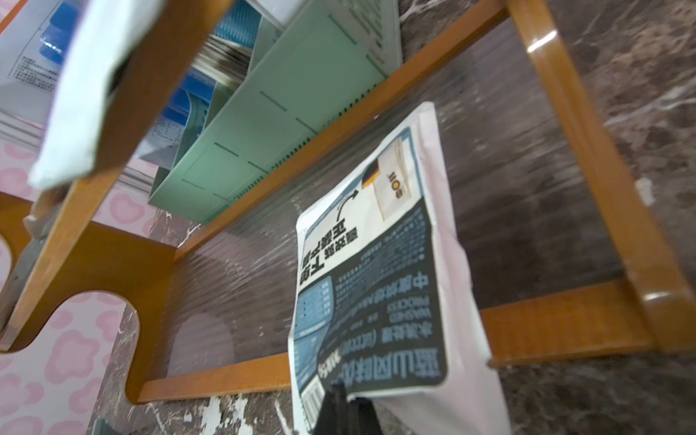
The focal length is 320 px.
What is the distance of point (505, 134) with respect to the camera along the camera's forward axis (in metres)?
0.177

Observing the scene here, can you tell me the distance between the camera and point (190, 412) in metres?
0.321

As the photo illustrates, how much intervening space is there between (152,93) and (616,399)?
170mm

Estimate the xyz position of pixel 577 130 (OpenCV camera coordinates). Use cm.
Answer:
(8.1, -2.9, 11.3)

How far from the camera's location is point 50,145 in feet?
0.230

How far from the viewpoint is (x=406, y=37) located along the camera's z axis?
279 mm

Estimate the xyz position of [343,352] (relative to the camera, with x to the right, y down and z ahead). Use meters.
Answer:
(-0.001, 0.039, 0.096)

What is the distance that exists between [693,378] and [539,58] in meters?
0.115

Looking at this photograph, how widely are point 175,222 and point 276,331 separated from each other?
448 millimetres

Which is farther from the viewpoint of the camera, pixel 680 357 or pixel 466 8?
pixel 466 8

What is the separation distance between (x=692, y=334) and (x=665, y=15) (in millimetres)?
139

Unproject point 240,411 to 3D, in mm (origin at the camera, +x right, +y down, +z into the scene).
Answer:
(-92, 154, 264)

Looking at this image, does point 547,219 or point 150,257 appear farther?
point 150,257

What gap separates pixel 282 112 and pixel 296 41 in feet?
0.207

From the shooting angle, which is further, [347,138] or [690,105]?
[347,138]

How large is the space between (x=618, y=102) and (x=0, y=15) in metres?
0.754

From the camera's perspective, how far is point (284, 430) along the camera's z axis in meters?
0.220

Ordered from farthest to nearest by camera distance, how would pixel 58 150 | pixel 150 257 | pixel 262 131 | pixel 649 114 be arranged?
pixel 150 257, pixel 262 131, pixel 649 114, pixel 58 150

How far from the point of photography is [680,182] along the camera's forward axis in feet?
0.401

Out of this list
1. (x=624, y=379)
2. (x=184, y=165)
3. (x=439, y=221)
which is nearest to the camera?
(x=439, y=221)

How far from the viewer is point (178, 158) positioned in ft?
1.162

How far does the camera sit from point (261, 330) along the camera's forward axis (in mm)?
273

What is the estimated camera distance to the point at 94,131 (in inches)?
2.46
